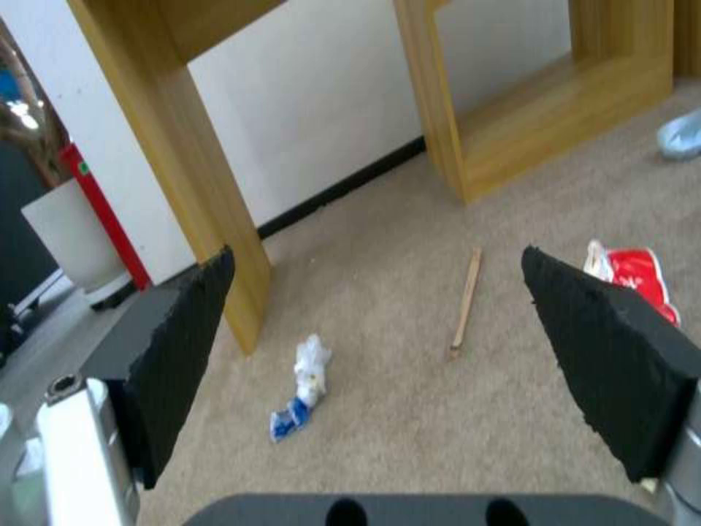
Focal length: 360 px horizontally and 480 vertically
Question: Give a pixel on a white-and-blue wad, and its distance along the optical axis in centimeters.
Answer: (304, 383), 71.4 cm

Question: How much distance separates the camera from the spot at pixel (87, 54)? Answer in a sentence.
Answer: The camera is 127.8 cm from the spot at pixel (87, 54).

Question: At which pixel can you see the red-white wrapper, and how far away, in centimeters?
Answer: (637, 272), 56.4 cm

Question: What's the distance from my viewpoint to the spot at pixel (292, 393)? Tell me briefly.
Answer: 77.9 cm.

